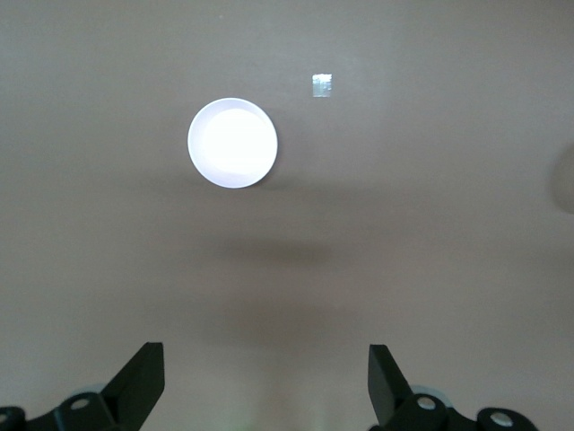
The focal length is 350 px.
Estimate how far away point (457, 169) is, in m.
0.521
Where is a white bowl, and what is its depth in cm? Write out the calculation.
Position in the image: (231, 138)
Edge pixels: (232, 98), (232, 188)
Size in pixels = 188 - 98 = 90 px
Physical size ≈ 12.8 cm
Depth = focal length × physical size / size in pixels = 350 × 12.8 / 90 = 49.8 cm
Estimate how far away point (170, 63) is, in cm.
48.3
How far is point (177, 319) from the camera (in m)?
0.602
